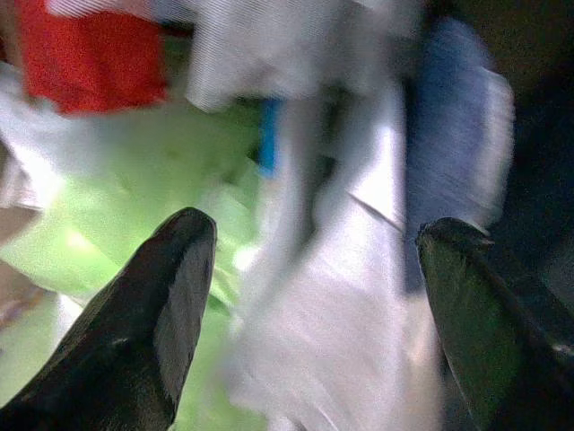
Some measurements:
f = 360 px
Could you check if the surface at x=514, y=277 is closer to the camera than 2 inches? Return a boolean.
false
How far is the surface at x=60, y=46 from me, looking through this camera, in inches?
It's roughly 6.9 inches from the lens.
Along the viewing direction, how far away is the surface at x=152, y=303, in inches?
2.4 inches from the camera.
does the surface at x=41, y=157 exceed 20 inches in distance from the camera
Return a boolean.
false
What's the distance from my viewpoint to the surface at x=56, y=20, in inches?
6.7 inches.
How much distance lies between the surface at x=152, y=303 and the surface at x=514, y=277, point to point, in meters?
Around 0.065 meters, point to point.
